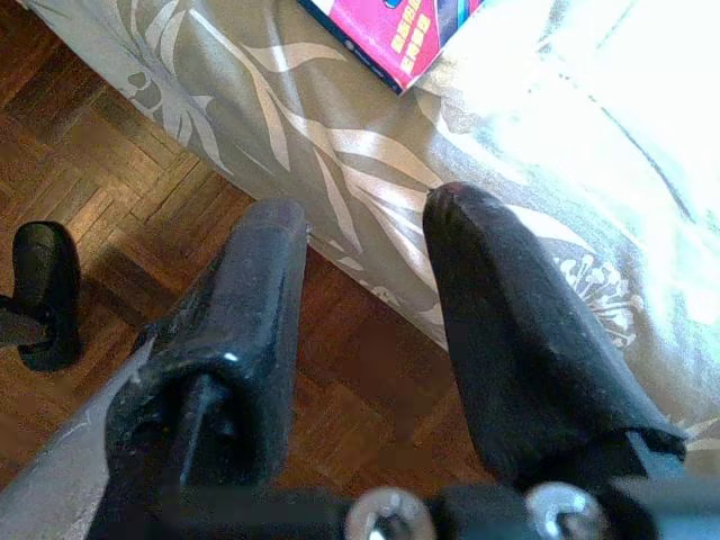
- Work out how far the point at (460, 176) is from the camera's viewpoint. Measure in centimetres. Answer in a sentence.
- The depth of the point at (460, 176) is 25.1 centimetres.
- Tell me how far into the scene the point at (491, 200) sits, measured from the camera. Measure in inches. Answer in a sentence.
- In camera coordinates, the point at (491, 200) has a depth of 3.2 inches.
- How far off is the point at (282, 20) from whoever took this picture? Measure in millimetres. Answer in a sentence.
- In this image, the depth of the point at (282, 20) is roughly 230 millimetres.
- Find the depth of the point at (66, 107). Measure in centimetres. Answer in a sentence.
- The point at (66, 107) has a depth from the camera of 61.5 centimetres.
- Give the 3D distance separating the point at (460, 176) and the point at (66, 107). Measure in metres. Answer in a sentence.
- Between the point at (460, 176) and the point at (66, 107), the distance is 0.604 metres.
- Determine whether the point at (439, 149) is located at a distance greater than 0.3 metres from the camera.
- No.
